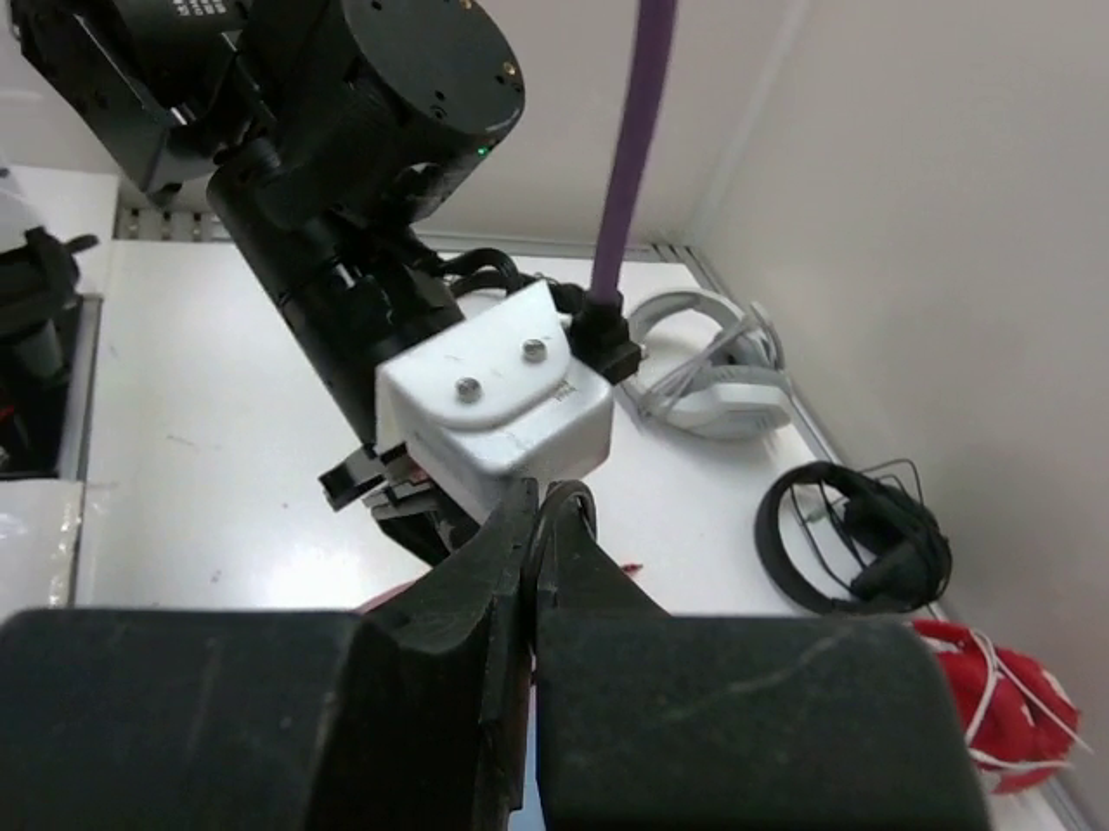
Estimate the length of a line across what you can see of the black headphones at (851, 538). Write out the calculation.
Actual span ≈ 17.5 cm
Edge pixels: (756, 538), (945, 538)
Span in pixels = 945 − 756 = 189 px
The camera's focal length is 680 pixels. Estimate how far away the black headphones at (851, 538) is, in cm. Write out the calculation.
Depth = focal length × actual span ÷ span in pixels = 680 × 17.5 ÷ 189 = 63.0 cm
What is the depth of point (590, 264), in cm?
89.4
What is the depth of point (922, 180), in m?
0.688
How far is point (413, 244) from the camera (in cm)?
22.9
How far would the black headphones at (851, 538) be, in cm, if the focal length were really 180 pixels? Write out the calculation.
Depth = focal length × actual span ÷ span in pixels = 180 × 17.5 ÷ 189 = 16.7 cm
